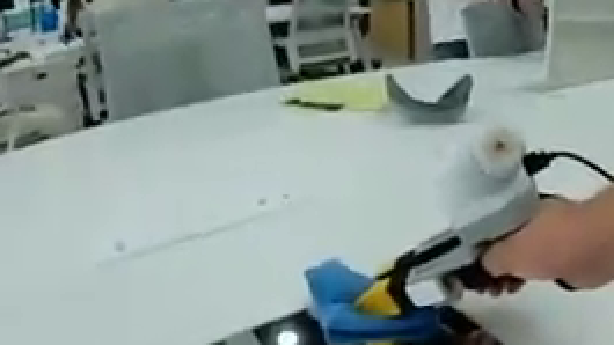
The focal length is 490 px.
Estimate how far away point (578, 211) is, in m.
0.310
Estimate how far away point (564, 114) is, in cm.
97.8
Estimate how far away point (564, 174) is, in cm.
71.0
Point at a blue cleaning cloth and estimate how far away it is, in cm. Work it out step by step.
Location: (337, 285)
Edge pixels: (309, 290), (413, 341)
Apparent span = sqrt((413 - 309)^2 + (341 - 290)^2) = 116 px
Physical span: about 10.7 cm
Depth = focal length * physical span / apparent span = 490 * 10.7 / 116 = 45.2 cm
